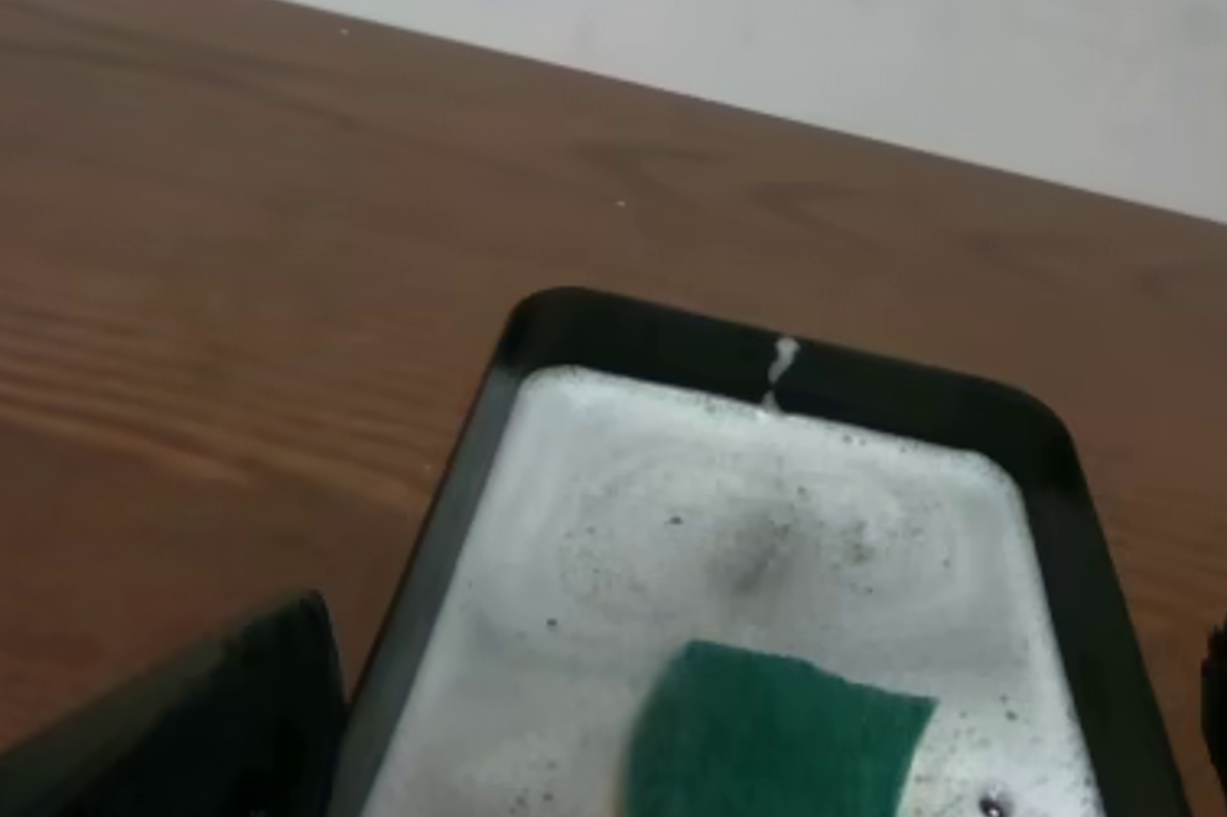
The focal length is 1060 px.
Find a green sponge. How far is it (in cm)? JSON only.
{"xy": [772, 747], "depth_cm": 23.3}
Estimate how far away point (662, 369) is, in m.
0.351
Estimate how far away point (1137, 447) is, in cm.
42.3
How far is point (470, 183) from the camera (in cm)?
45.9
